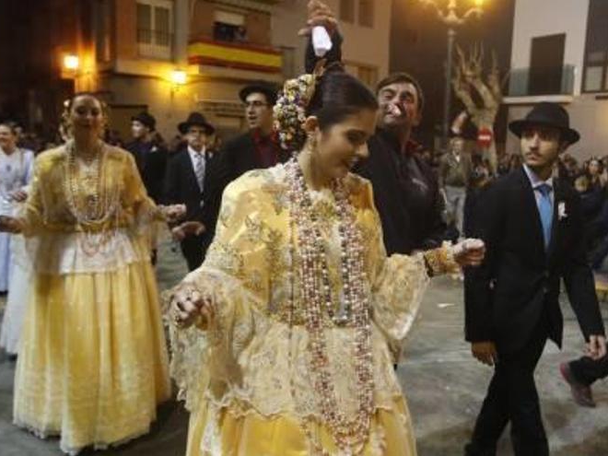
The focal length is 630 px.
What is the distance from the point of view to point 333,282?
2226 mm

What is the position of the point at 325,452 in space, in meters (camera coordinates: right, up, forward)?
(0.07, -0.75, 2.08)

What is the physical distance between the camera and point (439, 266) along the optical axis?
8.00ft

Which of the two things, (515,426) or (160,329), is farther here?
(160,329)

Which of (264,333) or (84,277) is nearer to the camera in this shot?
(264,333)

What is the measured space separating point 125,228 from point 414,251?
1968 millimetres

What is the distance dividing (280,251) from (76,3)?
2412 cm

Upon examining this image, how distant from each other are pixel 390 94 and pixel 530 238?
1.04 metres

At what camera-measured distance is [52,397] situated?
151 inches

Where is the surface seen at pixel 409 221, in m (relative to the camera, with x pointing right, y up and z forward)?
(0.52, 0.03, 3.09)

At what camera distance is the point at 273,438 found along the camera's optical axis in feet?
6.78

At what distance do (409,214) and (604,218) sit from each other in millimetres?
6989

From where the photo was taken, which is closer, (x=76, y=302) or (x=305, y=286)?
(x=305, y=286)

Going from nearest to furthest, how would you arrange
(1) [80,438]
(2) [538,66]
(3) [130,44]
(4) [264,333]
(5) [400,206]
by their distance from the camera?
(4) [264,333], (5) [400,206], (1) [80,438], (3) [130,44], (2) [538,66]

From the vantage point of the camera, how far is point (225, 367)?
2.13 m

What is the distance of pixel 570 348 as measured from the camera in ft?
19.4

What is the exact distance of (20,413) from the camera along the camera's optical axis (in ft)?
13.1

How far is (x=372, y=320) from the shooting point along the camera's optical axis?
236cm

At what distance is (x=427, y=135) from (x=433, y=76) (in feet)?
9.58

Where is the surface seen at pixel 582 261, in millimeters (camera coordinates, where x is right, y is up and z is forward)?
(1524, -181, 3415)

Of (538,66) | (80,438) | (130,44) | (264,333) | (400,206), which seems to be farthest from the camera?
(538,66)

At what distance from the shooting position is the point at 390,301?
2399mm

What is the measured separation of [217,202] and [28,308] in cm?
139
